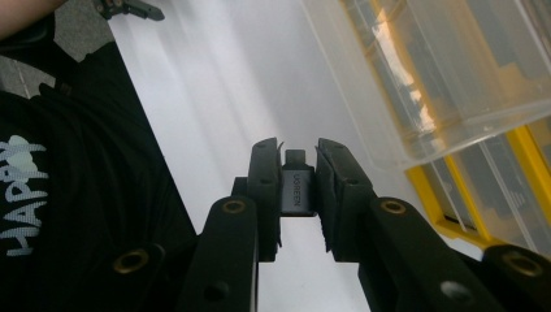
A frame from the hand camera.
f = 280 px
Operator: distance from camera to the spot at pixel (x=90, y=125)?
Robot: 47.6 cm
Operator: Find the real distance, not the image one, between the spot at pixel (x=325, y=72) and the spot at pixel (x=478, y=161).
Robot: 23.3 cm
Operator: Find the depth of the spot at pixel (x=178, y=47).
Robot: 42.7 cm
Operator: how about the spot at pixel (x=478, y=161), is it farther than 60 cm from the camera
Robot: nope
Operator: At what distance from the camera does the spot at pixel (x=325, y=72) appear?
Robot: 41.2 cm
